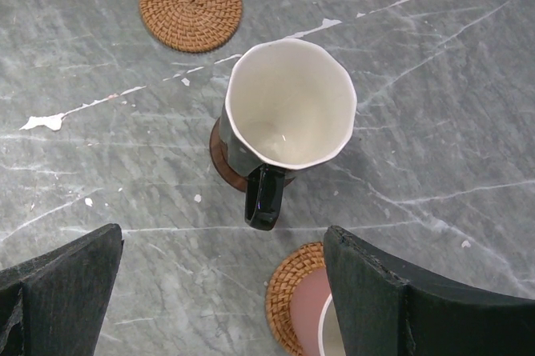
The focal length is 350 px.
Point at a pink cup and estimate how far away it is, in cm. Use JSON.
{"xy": [312, 308], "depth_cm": 22.2}
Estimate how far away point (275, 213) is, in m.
0.21
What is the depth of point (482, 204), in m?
0.35
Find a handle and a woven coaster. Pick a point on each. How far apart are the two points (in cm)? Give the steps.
Handle: at (265, 178), depth ≈ 21.6 cm
Woven coaster: at (192, 24), depth ≈ 33.5 cm
Difference in the image plane ≈ 16.4 cm
Depth difference = 33.5 - 21.6 = 11.9 cm
Total distance = √(difference in the image plane² + depth difference²) = √(16.4² + 11.9²) = 20.3 cm
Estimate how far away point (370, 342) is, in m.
0.10
